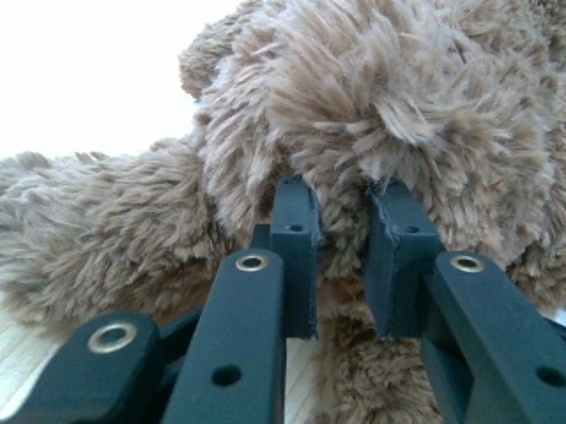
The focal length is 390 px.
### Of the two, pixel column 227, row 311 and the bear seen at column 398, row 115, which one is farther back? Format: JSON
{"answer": "bear seen at column 398, row 115"}

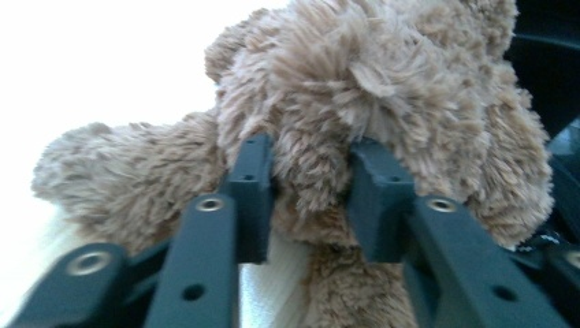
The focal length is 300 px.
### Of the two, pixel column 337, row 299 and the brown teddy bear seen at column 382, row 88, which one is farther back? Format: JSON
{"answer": "pixel column 337, row 299"}

